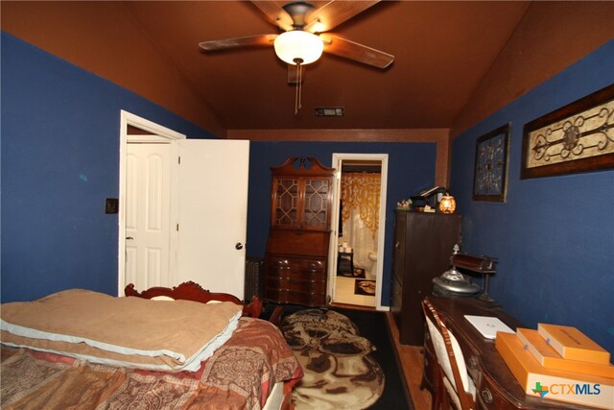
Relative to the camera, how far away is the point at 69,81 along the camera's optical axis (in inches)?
66.6

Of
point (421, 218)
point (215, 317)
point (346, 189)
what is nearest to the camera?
point (215, 317)

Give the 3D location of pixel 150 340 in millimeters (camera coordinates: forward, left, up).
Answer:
(1017, 590, -509)

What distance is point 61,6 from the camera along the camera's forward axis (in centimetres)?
162

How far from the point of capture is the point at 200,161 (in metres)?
2.85

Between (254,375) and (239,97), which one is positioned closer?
(254,375)

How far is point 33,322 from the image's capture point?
1104 millimetres

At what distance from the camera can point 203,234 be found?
9.37 feet

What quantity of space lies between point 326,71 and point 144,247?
8.58ft

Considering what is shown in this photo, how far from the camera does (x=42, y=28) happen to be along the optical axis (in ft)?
5.02

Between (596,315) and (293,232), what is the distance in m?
2.65

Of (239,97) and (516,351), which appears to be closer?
(516,351)

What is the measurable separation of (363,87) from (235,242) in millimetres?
2070

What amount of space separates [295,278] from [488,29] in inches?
113

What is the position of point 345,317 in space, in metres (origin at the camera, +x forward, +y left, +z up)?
(3.31, -0.48, -1.37)

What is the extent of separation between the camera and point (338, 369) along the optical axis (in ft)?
7.49

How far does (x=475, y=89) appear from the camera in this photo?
2605 millimetres

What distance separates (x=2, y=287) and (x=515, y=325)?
2.75 m

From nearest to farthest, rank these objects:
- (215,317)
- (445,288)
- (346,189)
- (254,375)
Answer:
(254,375) < (215,317) < (445,288) < (346,189)

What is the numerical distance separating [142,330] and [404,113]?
10.4 feet

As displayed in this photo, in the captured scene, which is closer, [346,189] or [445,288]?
[445,288]

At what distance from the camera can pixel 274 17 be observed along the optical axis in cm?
143

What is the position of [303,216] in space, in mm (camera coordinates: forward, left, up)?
(3402, 42, -145)
